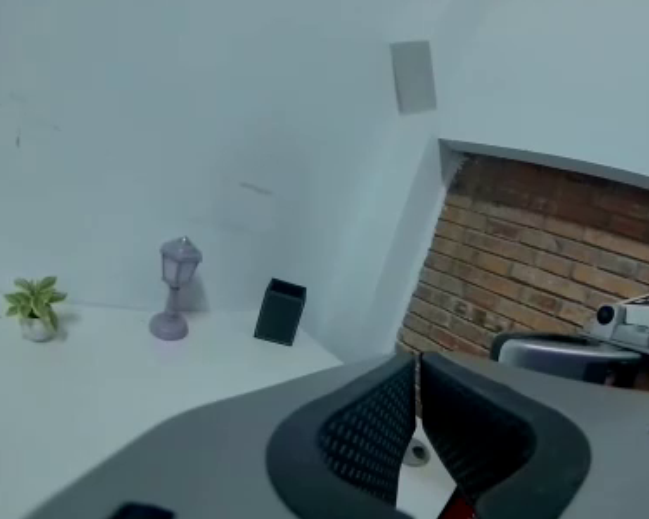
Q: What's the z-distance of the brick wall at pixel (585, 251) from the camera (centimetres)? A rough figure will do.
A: about 49 centimetres
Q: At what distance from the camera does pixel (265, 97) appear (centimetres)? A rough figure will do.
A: about 53 centimetres
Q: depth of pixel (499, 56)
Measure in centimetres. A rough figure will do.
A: about 56 centimetres
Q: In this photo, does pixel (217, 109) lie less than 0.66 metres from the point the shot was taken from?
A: yes
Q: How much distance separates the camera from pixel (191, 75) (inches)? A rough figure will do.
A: about 17 inches
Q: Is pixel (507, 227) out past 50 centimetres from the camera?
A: yes
